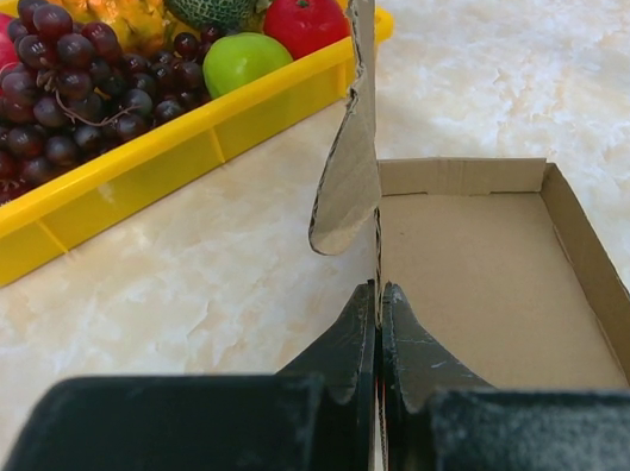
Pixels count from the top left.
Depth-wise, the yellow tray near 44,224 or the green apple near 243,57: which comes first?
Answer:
the yellow tray
